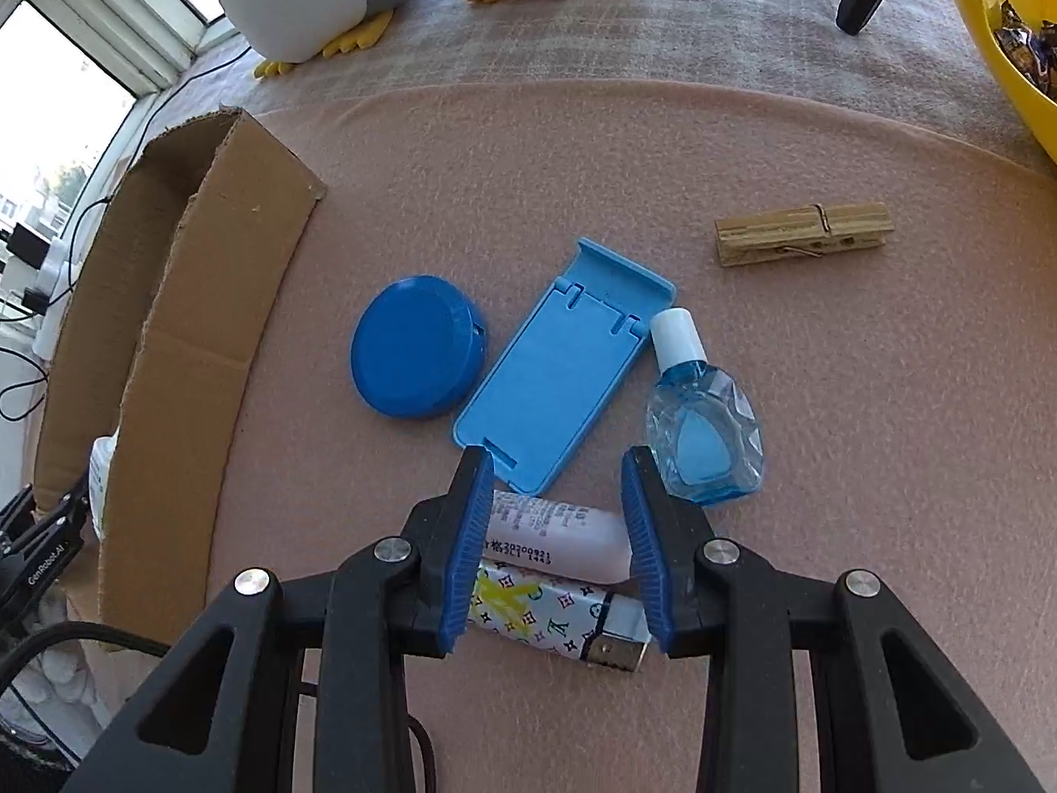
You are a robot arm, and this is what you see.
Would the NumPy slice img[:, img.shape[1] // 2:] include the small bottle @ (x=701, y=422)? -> yes
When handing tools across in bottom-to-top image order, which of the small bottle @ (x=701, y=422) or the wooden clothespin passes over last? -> the wooden clothespin
